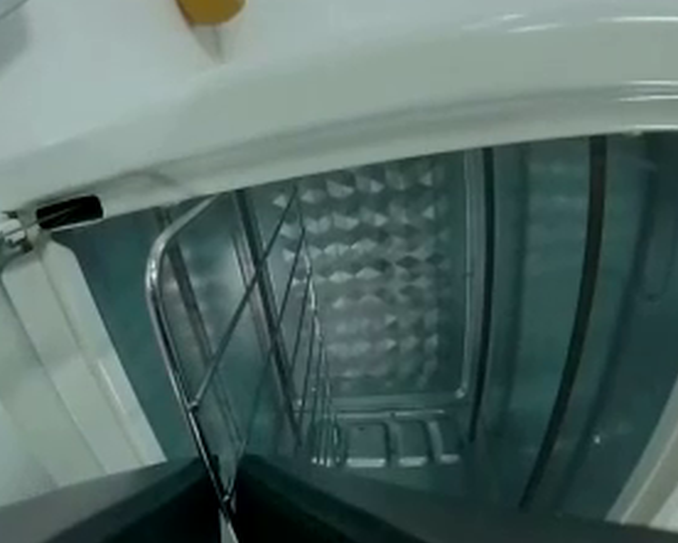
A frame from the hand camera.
the depth at the spot at pixel (219,42), in m? Round it. Leave out the unit. -> 0.39
Estimate how far the spot at pixel (421,178) lies from the spot at pixel (8,325) in the physical scene. (Unit: m) Round it. Leave out the unit. -> 0.31
I'd like to know which is nearer the camera: the spot at pixel (421,178) or the spot at pixel (52,335). -> spot at pixel (52,335)
Guess how far the spot at pixel (8,325) is from the lens. (Unit: m) Round it. Leave out the unit. -> 0.08
Looking at this photo, what's the depth of the spot at pixel (327,6), in m? Round it. Leave out the unit. -> 0.40
How far away from the viewer does the spot at pixel (28,369) sit, in m? Round it. Leave out the unit. -> 0.09
Where along the depth axis is the spot at pixel (23,399), counting from the camera, in m? Round it. Leave out the unit. -> 0.09
Report the point-to-point distance between the spot at pixel (28,369) and the spot at pixel (219,42). (Unit: m) Round it. Leave out the unit. -> 0.43
